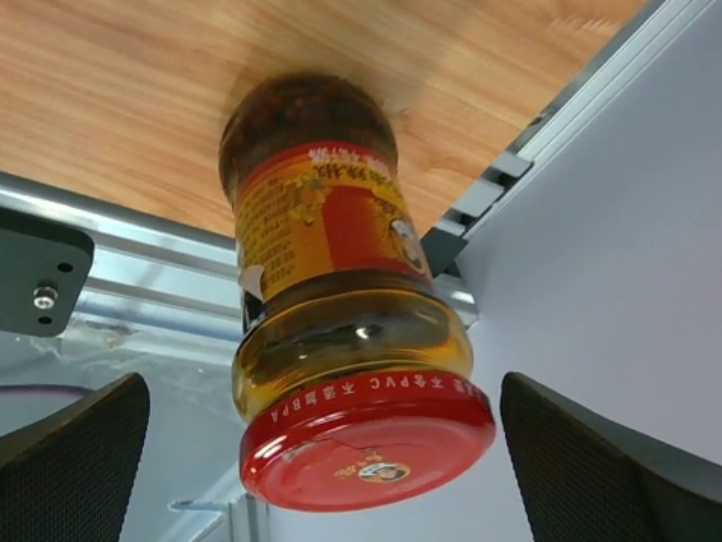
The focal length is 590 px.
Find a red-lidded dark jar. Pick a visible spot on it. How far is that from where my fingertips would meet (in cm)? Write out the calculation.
Where the fingertips would meet: at (324, 377), depth ≈ 14.9 cm
Red-lidded dark jar: at (363, 412), depth ≈ 12.9 cm
Ahead = object depth − fingertip depth = 12.9 − 14.9 = -2.0 cm
Right of the fingertips ≈ 0.9 cm
Down from the fingertips ≈ 0.5 cm
Total distance = √(ahead² + right² + down²) = √((-2.0)² + 0.9² + 0.5²) = 2.2 cm
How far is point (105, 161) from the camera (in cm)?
22.6
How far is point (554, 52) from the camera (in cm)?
21.8
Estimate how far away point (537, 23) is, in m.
0.21
